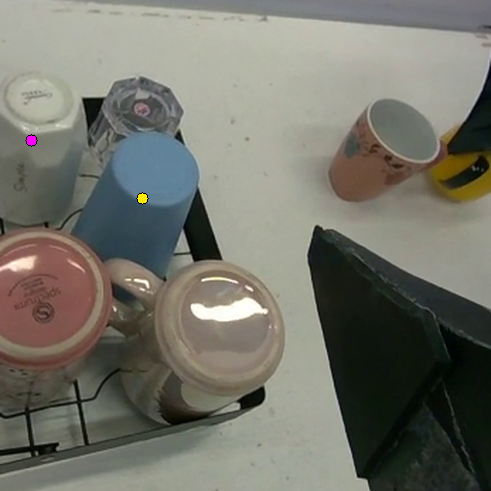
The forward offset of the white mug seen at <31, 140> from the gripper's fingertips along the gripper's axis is 19.2 cm.
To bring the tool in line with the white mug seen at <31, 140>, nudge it left.
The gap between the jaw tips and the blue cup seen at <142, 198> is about 20.2 cm.
